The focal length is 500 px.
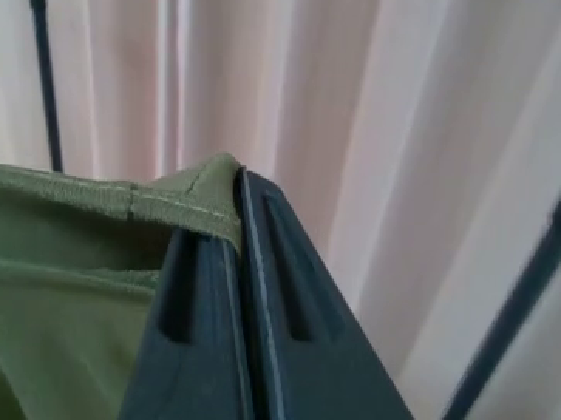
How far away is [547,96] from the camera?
0.595 meters

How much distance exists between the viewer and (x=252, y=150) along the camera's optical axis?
828 mm

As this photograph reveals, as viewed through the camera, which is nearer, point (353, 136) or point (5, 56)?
point (353, 136)

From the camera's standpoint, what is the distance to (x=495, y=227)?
0.708m

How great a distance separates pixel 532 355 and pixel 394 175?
0.330 metres

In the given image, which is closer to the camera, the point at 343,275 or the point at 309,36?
the point at 309,36

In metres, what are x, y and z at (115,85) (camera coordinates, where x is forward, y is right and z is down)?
(0.834, -0.286, -0.216)

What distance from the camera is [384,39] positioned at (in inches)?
25.03

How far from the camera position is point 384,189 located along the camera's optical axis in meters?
0.759

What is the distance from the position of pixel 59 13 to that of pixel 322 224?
60.3 cm

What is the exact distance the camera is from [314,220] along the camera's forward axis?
0.830 meters

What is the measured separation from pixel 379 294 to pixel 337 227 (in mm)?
135

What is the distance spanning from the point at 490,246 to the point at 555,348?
0.573 ft

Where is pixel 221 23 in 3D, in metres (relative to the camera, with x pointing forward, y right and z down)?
(0.695, -0.083, -0.260)

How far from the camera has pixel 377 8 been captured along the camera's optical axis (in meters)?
0.612

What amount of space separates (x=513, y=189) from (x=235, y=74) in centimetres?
39.8

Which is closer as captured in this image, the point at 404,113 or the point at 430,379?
the point at 404,113

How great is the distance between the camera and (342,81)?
2.200ft

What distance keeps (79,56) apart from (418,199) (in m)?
0.643

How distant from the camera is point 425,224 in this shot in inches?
29.48

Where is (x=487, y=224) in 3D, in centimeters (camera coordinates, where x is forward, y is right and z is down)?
(70.7, 26.6, 1.9)
